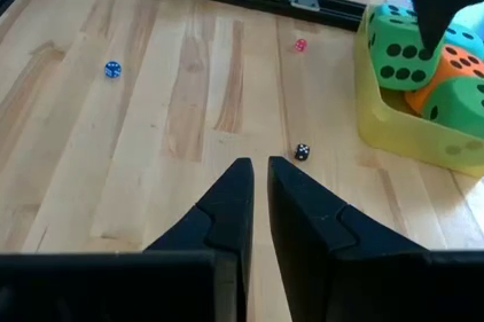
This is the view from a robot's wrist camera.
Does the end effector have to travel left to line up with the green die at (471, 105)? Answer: nope
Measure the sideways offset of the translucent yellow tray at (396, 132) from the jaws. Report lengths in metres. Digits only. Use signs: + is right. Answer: 0.183
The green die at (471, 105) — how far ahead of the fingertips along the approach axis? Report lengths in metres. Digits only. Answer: 0.298
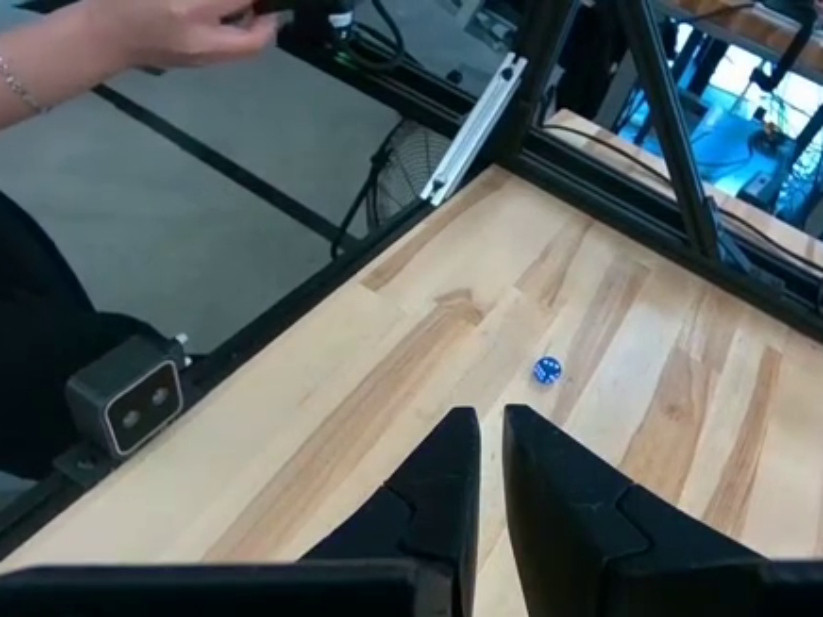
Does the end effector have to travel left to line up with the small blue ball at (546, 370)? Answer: nope
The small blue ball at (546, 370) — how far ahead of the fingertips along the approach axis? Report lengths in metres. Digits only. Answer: 0.302
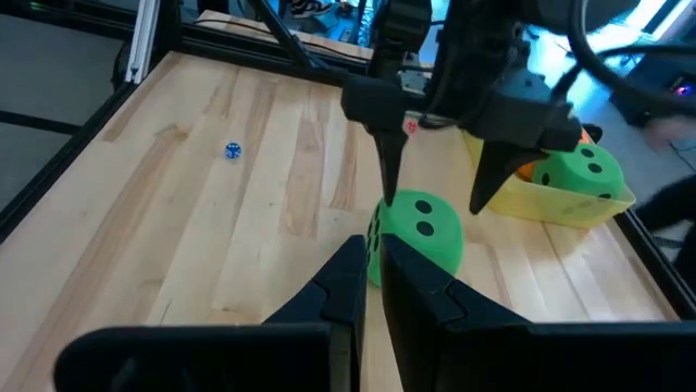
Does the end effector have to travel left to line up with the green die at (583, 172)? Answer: nope
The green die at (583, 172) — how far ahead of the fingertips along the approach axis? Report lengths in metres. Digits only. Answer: 0.324
